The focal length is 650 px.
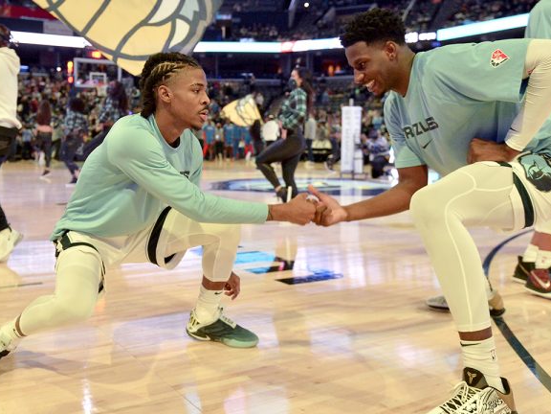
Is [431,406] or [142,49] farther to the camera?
[142,49]

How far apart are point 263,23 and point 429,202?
124 ft

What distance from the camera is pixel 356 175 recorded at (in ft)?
46.1

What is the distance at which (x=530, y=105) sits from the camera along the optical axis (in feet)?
7.31

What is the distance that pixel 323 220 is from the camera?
2630 millimetres

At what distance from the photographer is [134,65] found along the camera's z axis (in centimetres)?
456

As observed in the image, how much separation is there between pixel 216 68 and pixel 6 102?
32.9m

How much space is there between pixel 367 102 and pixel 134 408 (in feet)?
93.4

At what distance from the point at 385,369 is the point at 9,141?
3651 millimetres

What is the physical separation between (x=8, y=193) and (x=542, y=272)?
784 cm

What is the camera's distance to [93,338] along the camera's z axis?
2.91 metres

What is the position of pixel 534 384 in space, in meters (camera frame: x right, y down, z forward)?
(0.92, 0.63, 2.30)

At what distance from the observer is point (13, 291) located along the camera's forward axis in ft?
12.3

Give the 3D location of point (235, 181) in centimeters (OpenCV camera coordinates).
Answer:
(-73, -47, 1205)

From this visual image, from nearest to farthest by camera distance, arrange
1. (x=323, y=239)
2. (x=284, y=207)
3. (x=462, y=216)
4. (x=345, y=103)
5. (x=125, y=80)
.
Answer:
(x=462, y=216)
(x=284, y=207)
(x=323, y=239)
(x=125, y=80)
(x=345, y=103)

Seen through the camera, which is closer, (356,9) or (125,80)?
(125,80)

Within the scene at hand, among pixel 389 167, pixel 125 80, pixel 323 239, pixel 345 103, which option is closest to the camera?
pixel 323 239

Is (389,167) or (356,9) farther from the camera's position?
(356,9)

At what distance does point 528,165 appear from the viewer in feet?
7.72

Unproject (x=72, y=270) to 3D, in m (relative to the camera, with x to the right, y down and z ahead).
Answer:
(-0.74, 0.23, 2.40)

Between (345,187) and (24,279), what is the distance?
7.51 metres

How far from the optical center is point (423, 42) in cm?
3011

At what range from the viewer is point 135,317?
10.7 ft
